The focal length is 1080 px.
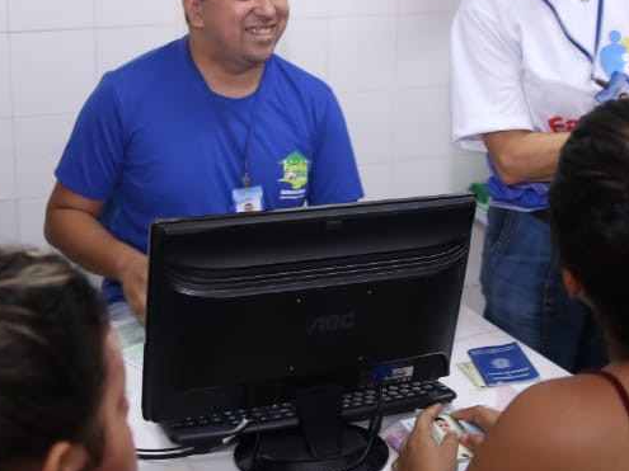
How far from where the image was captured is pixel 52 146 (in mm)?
2938

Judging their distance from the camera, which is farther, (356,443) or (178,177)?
(178,177)

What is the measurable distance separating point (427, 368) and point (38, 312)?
0.87 meters

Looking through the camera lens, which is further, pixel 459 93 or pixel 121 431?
pixel 459 93

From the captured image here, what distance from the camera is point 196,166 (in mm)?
2242

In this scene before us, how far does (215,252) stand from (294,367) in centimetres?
23

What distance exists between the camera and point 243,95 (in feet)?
7.59

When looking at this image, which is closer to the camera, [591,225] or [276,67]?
[591,225]

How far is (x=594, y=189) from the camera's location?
117 centimetres

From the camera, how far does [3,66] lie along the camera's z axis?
281 centimetres

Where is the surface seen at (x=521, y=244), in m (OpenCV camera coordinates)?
(0.45, 0.02, 2.36)

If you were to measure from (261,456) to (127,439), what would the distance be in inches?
22.3

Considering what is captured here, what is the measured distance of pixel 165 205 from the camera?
2255mm

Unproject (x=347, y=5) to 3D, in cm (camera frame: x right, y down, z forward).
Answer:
(10, -67, 312)

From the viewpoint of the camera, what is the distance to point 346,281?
1503 mm

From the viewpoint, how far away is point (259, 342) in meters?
1.51

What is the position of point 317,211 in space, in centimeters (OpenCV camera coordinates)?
(0, -3, 146)

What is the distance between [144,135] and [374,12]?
3.81 feet

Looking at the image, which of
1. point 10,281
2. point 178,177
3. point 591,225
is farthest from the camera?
point 178,177

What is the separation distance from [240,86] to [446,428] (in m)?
0.98

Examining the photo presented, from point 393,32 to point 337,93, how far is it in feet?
0.82

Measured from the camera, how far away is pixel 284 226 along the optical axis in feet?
4.76

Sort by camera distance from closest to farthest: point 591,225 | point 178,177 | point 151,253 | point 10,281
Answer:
point 10,281 → point 591,225 → point 151,253 → point 178,177
